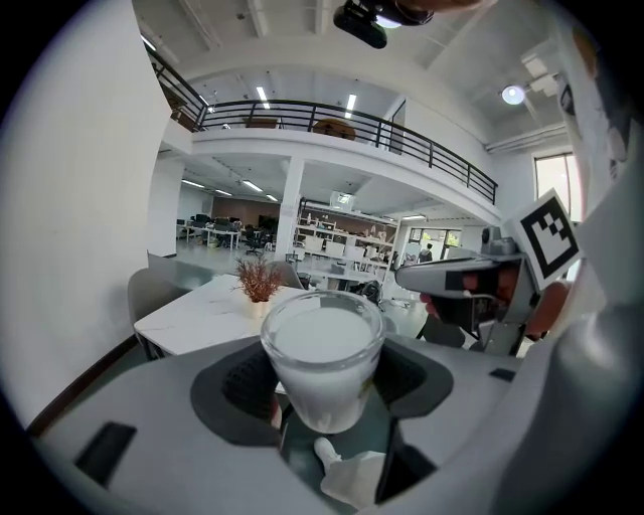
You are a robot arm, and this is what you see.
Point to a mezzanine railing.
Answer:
<342, 116>
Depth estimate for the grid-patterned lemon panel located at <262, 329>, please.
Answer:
Not visible.
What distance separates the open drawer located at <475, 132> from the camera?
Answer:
Not in frame.
